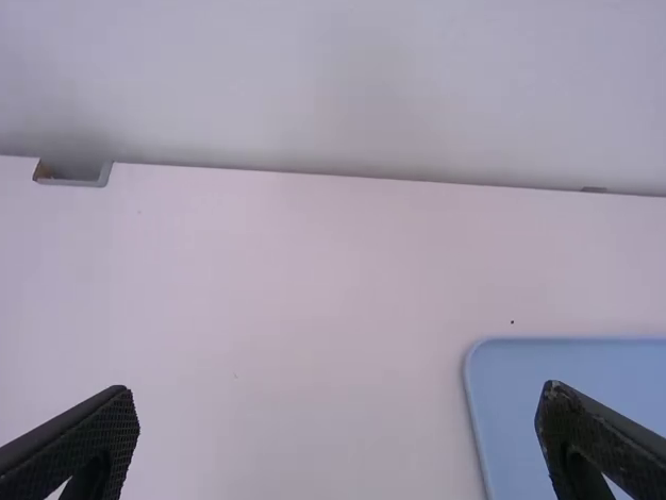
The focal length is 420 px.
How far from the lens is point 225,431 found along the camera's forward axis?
30.2cm

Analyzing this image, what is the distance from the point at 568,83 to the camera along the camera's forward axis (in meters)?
0.385

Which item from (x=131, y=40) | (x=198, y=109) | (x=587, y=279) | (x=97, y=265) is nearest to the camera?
(x=131, y=40)

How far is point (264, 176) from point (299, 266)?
112 millimetres

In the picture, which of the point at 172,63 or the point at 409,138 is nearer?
the point at 172,63

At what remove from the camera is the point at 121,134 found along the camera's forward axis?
0.409 metres

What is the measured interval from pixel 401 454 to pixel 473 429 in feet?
0.212

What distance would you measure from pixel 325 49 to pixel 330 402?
0.939ft

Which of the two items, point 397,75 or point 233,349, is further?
point 397,75

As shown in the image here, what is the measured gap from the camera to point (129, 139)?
415 millimetres

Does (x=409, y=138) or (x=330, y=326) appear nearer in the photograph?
(x=330, y=326)

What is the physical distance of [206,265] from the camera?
1.208ft

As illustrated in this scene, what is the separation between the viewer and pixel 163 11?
311 mm

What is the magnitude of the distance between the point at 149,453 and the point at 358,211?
0.905 ft

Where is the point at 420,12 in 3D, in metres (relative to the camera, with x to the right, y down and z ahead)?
(0.068, -0.184, 0.322)

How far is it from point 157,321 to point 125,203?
12.5 cm

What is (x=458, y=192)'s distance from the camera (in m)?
0.464

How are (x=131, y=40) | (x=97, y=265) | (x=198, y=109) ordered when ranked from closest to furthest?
(x=131, y=40) < (x=97, y=265) < (x=198, y=109)

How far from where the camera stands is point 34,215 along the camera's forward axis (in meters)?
0.366

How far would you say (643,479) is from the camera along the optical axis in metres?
0.063

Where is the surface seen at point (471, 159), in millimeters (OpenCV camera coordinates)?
(154, -101, 465)

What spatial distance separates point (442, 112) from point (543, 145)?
13.2 cm

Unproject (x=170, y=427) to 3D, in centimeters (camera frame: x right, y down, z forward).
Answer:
(-11.7, 12.8, 29.8)
